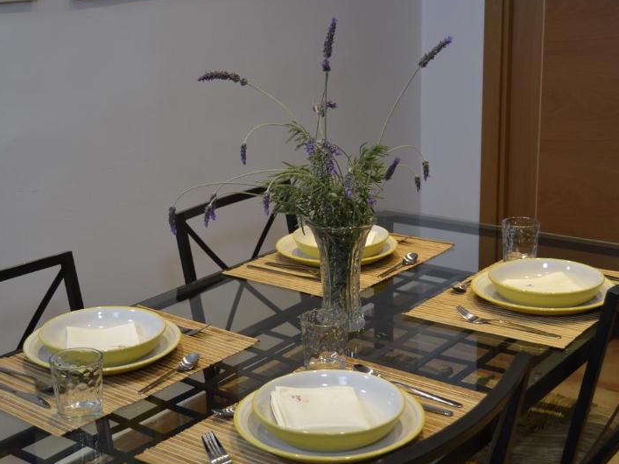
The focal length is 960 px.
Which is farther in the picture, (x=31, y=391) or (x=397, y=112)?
(x=397, y=112)

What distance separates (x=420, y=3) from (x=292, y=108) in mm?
946

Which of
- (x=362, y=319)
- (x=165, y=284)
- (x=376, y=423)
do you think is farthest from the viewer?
(x=165, y=284)

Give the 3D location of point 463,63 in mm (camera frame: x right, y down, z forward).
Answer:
(631, -692, 4012)

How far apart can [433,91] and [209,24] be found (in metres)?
1.34

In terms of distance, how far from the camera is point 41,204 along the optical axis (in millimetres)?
2643

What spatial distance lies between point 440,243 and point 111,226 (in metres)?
1.03

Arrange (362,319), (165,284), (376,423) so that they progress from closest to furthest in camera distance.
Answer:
(376,423), (362,319), (165,284)

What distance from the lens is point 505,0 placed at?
151 inches

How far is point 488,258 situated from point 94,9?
1.30m

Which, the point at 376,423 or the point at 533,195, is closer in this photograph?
the point at 376,423

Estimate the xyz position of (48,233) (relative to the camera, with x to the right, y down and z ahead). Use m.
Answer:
(-0.73, 0.00, 2.68)

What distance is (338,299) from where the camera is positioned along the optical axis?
1.88 meters

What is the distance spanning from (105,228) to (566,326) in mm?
1471

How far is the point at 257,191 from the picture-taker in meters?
2.58

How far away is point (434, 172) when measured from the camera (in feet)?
13.8

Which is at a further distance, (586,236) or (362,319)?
(586,236)

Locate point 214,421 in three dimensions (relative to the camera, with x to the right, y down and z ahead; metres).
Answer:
(-0.15, 0.30, 1.51)

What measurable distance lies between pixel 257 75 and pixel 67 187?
870mm

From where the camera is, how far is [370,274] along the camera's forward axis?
2.17 m

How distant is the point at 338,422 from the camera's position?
1.45 metres

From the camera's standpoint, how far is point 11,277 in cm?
203

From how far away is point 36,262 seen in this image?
2064mm
